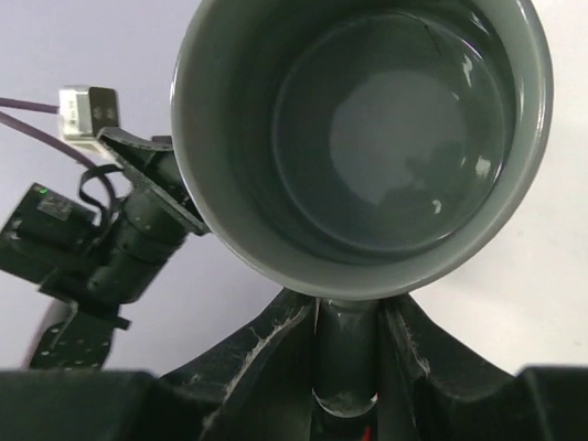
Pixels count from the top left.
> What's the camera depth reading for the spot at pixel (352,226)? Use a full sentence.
From the viewpoint of this photo, the spot at pixel (352,226) is 13.6cm away.
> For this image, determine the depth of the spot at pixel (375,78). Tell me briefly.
The spot at pixel (375,78) sits 13.2cm from the camera.
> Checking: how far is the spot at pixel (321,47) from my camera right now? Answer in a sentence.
The distance from the camera to the spot at pixel (321,47) comes out to 13.6cm.
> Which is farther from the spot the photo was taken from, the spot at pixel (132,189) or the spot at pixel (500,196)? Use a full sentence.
For the spot at pixel (132,189) versus the spot at pixel (500,196), the deeper object is the spot at pixel (132,189).
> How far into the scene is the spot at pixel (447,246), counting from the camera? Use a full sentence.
In this image, the depth of the spot at pixel (447,246) is roughly 10.3cm.
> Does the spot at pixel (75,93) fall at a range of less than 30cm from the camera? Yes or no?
No
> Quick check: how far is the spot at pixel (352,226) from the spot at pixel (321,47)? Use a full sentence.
The actual distance between the spot at pixel (352,226) and the spot at pixel (321,47) is close to 5.2cm.
